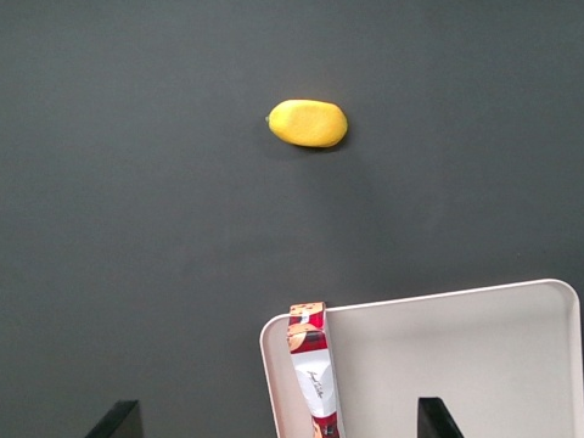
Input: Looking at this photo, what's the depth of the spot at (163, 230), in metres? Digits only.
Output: 0.579
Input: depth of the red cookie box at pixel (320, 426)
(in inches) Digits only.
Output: 19.0
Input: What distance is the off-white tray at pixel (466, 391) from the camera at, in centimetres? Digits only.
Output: 56.5
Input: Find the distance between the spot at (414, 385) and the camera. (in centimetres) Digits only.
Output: 57.0
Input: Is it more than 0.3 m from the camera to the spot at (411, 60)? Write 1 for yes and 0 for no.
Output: 1
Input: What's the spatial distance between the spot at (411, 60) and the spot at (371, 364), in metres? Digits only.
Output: 0.360
